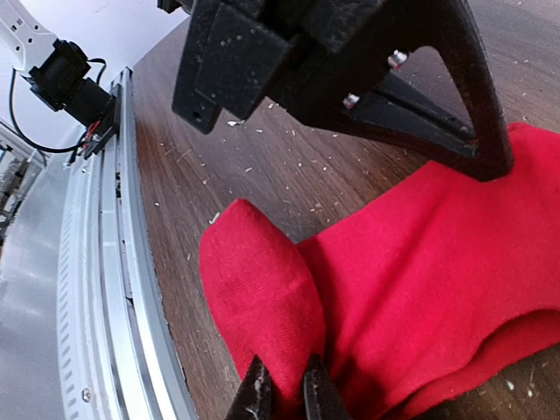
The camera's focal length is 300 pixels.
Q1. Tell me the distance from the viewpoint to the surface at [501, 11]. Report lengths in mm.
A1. Roughly 130 millimeters.

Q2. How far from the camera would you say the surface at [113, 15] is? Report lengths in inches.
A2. Its depth is about 17.8 inches.

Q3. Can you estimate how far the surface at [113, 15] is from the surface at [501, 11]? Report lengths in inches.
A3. Somewhere around 25.5 inches.

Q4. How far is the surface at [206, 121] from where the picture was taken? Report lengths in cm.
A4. 7.3 centimeters from the camera.

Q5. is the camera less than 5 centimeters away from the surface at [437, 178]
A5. Nope

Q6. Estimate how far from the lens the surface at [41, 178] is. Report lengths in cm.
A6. Depth: 52.1 centimeters.

